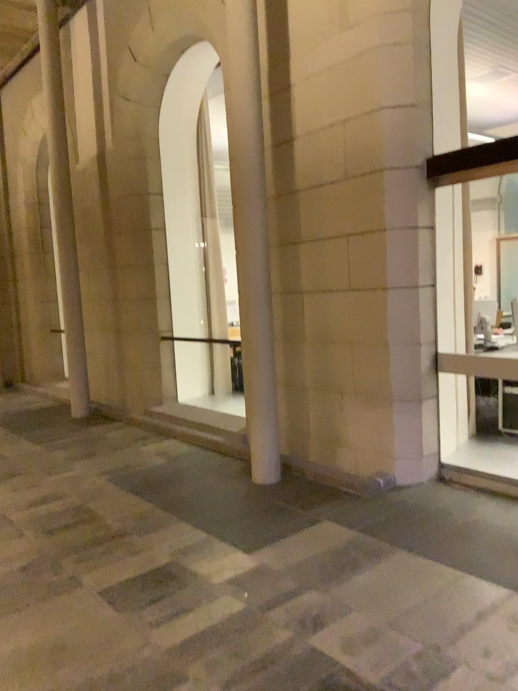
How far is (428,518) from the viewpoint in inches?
134

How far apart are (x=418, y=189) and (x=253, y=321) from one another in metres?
1.44

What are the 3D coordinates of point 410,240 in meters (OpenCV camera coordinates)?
(1.03, -0.66, 3.87)

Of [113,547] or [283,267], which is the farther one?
[283,267]

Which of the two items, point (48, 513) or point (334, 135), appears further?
point (334, 135)

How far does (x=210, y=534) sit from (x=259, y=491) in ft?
2.37

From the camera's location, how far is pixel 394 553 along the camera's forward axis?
298 cm

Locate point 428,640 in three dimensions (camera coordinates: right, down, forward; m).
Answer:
(0.67, 1.18, 2.25)

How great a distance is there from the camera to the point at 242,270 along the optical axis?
411 cm

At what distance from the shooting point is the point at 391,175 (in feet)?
12.4

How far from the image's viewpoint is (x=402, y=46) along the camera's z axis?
3711 mm

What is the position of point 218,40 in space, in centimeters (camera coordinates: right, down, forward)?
(-28, -211, 408)

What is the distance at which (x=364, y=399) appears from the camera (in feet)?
13.5

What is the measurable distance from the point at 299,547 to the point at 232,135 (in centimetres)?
272

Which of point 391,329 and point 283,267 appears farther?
point 283,267

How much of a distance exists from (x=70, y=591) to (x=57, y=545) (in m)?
0.59

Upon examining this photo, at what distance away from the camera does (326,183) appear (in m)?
4.19

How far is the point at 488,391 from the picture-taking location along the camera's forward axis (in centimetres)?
456

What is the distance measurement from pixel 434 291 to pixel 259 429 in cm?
157

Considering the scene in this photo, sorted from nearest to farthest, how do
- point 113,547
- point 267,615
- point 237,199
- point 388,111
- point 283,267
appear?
point 267,615 < point 113,547 < point 388,111 < point 237,199 < point 283,267

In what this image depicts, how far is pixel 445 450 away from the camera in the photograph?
4141 millimetres

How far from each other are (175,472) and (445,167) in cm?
295

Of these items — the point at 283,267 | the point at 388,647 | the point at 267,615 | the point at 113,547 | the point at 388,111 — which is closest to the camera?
the point at 388,647
